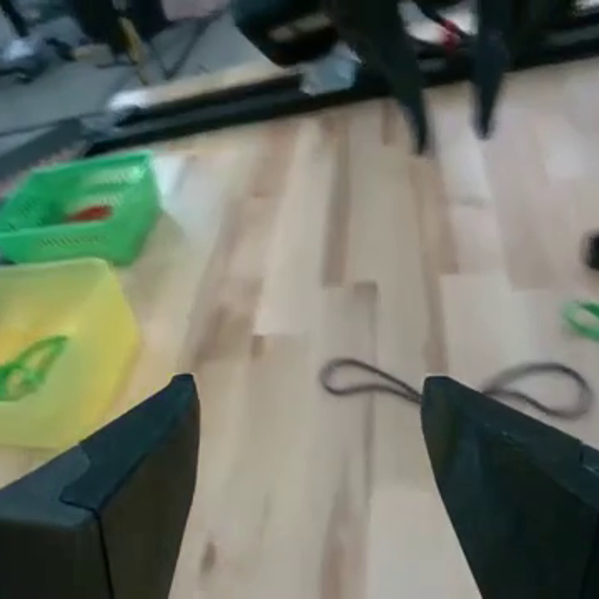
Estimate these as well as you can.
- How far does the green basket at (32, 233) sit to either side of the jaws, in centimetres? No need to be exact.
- 22 cm left.
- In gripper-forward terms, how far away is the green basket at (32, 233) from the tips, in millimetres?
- Around 371 mm.
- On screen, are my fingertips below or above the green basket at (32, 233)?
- Below.
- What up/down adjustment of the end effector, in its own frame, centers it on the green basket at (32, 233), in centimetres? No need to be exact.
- 5 cm down.
